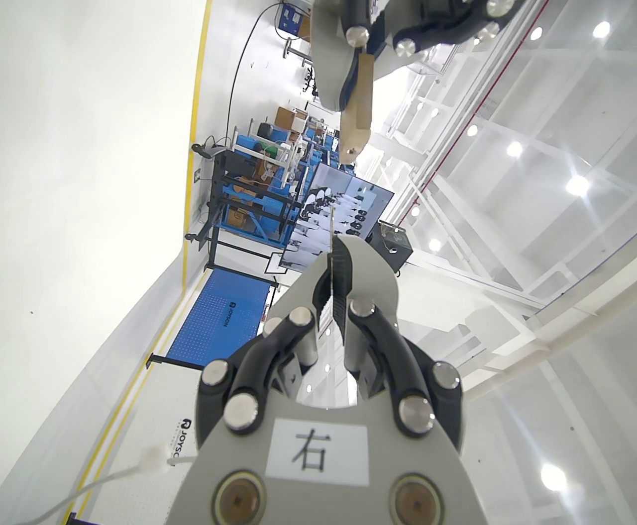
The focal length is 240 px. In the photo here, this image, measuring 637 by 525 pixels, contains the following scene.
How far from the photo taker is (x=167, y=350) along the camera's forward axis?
267.9 centimetres

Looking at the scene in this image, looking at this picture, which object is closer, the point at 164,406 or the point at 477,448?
the point at 164,406

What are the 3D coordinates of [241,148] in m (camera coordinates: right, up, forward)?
(-0.915, 1.201, 2.689)

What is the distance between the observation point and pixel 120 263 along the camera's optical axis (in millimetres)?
342

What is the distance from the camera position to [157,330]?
2569 millimetres

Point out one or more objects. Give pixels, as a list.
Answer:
- key (331, 239)

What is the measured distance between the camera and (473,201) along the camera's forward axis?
4.237 metres

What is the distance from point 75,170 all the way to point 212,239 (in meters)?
2.872

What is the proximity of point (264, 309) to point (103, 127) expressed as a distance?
3.360 metres

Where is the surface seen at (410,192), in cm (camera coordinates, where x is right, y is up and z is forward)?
(177.9, 121.4, 471.0)

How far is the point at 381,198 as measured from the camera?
2023 mm

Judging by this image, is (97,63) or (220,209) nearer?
(97,63)

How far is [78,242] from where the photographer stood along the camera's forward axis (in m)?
0.248

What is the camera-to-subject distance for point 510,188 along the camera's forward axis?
12.031 ft

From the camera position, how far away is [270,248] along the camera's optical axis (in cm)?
309.9

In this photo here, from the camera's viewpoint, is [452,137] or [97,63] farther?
[452,137]

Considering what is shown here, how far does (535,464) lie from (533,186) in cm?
428.9

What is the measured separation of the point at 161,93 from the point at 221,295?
3361 millimetres
